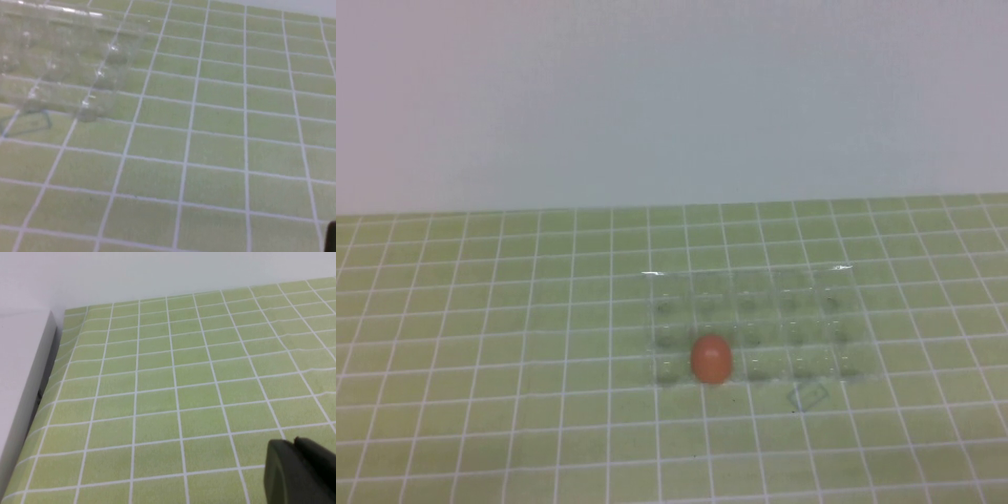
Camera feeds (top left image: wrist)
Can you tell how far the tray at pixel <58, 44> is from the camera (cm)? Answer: 44.2cm
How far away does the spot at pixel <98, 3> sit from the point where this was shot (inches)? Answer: 20.6in
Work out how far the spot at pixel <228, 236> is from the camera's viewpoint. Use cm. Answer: 28.2cm
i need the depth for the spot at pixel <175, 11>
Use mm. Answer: 528mm
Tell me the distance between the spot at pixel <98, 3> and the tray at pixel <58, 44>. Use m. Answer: 0.109m
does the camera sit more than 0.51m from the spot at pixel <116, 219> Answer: no
